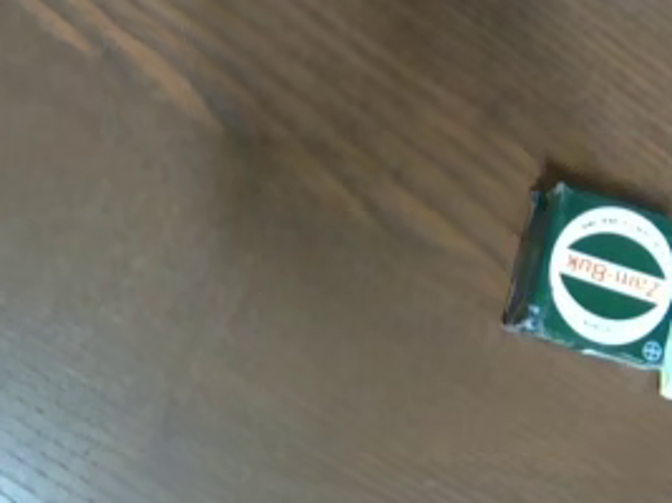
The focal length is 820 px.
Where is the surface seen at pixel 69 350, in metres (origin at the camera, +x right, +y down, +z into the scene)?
(-0.105, 0.039, 0.314)

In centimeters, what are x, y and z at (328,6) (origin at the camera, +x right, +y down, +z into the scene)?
(-0.4, -10.5, 35.2)

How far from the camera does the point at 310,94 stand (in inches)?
13.64

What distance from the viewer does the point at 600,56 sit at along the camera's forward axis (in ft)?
1.245

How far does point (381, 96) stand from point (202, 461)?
0.556 feet

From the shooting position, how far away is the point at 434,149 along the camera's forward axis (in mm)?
357

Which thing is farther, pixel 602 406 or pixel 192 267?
pixel 602 406

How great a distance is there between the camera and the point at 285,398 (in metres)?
0.332

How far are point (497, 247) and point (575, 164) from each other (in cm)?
5.3

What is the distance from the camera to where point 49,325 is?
1.026 feet

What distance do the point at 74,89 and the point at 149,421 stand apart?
13.7 centimetres

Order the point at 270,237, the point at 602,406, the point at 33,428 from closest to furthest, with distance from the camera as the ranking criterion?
the point at 33,428, the point at 270,237, the point at 602,406

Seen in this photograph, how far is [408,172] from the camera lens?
353 millimetres

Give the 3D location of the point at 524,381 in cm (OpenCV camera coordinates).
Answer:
(7.9, 5.5, 35.6)

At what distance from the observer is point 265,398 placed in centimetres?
33.0

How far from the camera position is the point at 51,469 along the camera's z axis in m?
0.308

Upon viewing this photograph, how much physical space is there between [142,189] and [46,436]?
0.342 feet

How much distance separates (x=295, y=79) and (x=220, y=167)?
0.050 meters

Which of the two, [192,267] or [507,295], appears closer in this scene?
[192,267]

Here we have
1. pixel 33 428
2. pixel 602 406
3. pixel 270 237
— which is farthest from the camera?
pixel 602 406

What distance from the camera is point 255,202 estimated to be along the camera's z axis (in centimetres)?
33.7

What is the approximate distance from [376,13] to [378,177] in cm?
7.2
